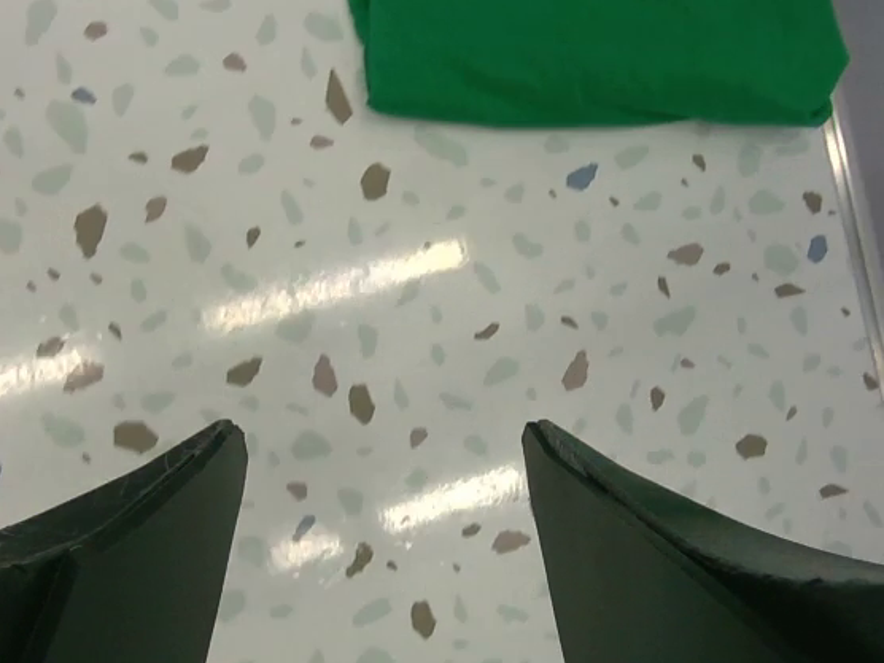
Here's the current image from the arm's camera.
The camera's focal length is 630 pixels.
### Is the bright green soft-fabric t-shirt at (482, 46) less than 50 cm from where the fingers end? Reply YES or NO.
YES.

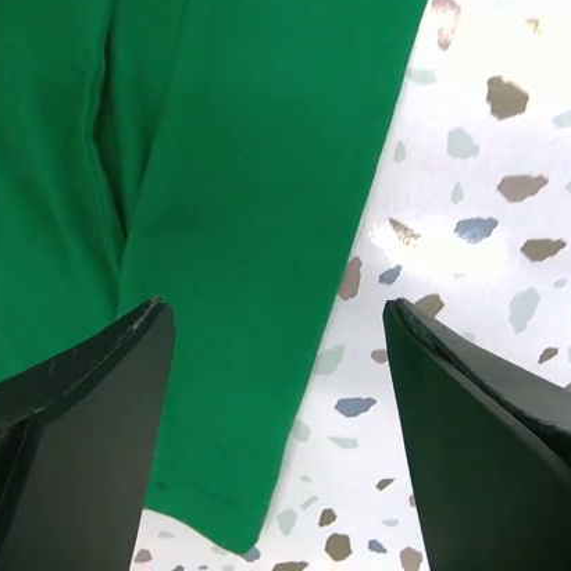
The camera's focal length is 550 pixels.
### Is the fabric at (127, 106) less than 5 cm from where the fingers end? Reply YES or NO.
NO.

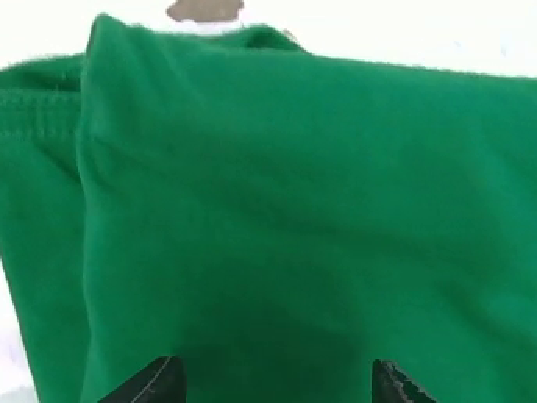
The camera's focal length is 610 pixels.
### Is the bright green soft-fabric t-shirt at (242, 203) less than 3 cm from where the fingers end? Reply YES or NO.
NO.

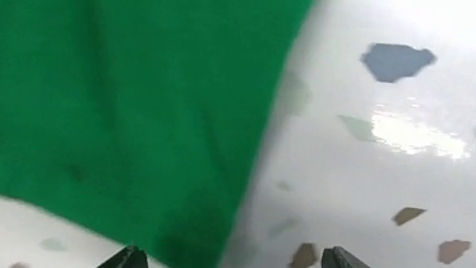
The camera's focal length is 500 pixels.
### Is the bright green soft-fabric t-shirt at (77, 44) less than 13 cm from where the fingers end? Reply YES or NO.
YES.

